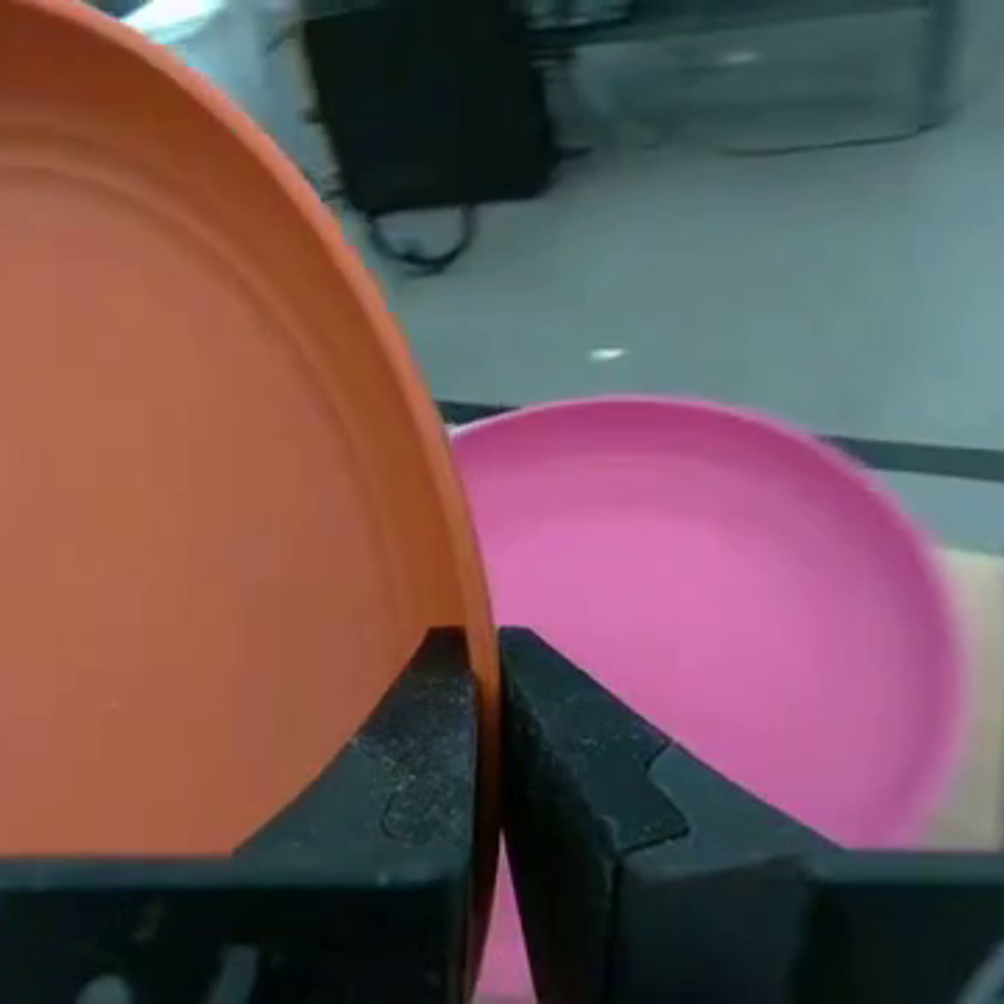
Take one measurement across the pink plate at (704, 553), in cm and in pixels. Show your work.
Physical span ≈ 16.7 cm
Edge pixels: (494, 419), (961, 734)
Span in pixels = sqrt((961 - 494)^2 + (734 - 419)^2) = 563 px
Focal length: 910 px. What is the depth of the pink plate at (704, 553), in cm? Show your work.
Depth = focal length * physical span / span in pixels = 910 * 16.7 / 563 = 27.0 cm
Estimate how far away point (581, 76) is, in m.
2.616
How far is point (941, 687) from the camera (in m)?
0.225
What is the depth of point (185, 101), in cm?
11.8
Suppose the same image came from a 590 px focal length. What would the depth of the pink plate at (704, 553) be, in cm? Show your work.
Depth = focal length * physical span / span in pixels = 590 * 16.7 / 563 = 17.5 cm
